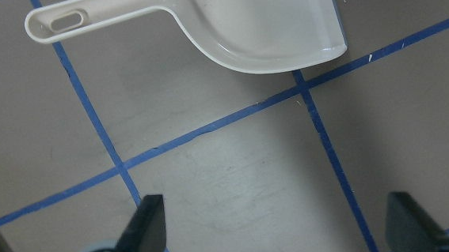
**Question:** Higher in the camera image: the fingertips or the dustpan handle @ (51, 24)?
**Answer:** The dustpan handle @ (51, 24) is higher in the camera image.

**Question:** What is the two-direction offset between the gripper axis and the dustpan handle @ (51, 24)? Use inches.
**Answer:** Go 7.9 in to the left and 3.0 in up.

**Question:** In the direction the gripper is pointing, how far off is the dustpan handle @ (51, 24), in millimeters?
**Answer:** Roughly 200 mm ahead of the tips.

